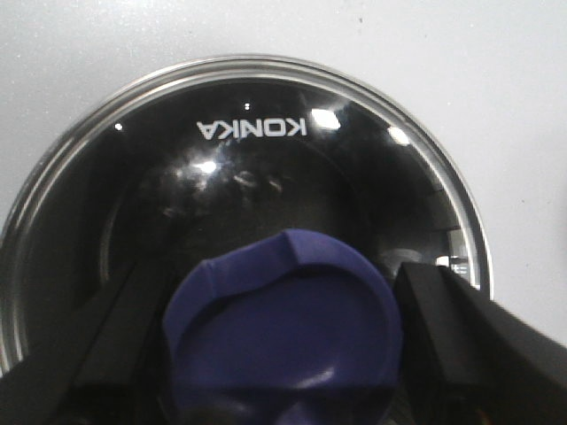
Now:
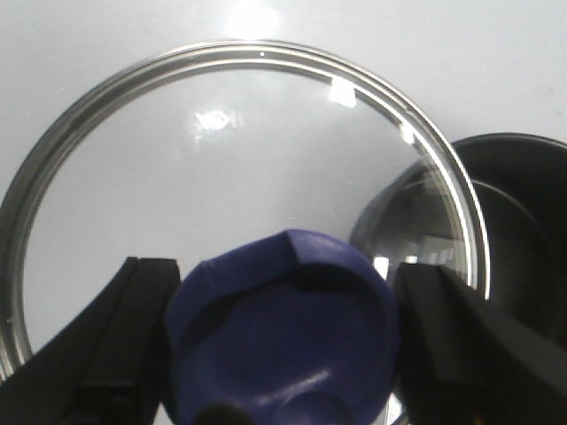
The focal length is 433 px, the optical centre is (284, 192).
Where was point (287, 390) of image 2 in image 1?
moved
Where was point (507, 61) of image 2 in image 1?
out of view
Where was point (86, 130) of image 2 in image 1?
moved
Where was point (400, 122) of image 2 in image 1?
moved
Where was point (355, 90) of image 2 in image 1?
moved
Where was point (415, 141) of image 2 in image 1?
moved
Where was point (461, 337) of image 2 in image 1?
on the gripper
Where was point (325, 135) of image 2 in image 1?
[46, 83]
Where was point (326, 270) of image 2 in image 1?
on the gripper
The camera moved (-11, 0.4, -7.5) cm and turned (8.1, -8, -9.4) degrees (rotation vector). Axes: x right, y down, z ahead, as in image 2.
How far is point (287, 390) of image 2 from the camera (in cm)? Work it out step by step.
Same point in image 1: it moved, so can't triangulate
Estimated depth ≈ 9.2 cm
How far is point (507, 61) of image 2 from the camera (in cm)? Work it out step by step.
Same point in image 1: out of view, so can't triangulate
Estimated depth ≈ 32.7 cm
